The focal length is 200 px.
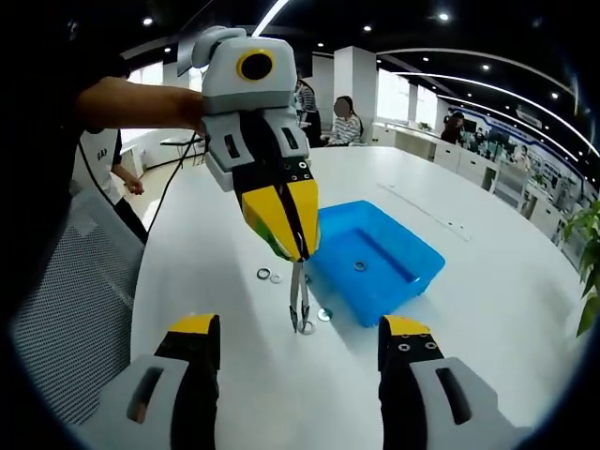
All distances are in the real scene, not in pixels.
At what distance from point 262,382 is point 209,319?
0.104 metres

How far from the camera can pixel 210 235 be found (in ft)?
1.027

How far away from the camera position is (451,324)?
0.169 metres

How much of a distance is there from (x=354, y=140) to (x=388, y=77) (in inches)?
150.83

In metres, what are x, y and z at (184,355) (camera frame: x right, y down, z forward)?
(-0.046, 0.050, 0.056)

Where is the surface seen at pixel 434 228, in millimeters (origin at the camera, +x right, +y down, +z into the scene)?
(275, -2, 342)

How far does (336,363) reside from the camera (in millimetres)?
153

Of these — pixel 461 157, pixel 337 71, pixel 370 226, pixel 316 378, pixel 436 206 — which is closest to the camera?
pixel 316 378

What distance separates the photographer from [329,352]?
0.535 feet

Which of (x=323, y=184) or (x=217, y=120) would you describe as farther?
(x=323, y=184)

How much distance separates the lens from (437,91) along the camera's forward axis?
397.8 cm

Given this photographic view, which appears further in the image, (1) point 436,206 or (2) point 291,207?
(1) point 436,206

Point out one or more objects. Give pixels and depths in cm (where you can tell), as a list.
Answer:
- tweezers [300,295]
- washer [307,327]: 18.7 cm

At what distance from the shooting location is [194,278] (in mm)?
234

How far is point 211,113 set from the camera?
126mm

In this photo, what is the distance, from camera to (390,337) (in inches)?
2.83

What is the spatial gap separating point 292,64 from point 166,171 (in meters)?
4.253

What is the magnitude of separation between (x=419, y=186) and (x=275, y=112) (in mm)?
549
